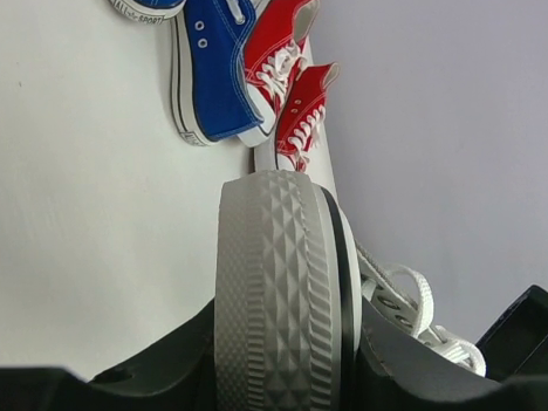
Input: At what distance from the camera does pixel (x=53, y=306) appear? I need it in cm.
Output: Pixel (x=53, y=306) sits 30.9 cm from the camera.
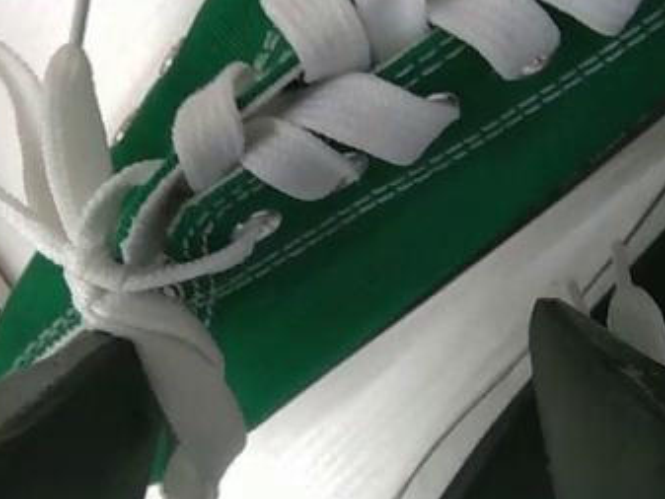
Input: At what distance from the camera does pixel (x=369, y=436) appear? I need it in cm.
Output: Pixel (x=369, y=436) sits 21.5 cm from the camera.
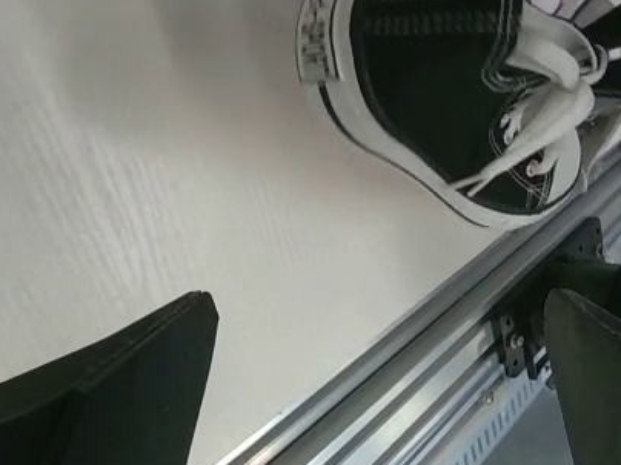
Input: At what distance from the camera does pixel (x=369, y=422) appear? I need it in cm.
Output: Pixel (x=369, y=422) sits 39.3 cm from the camera.
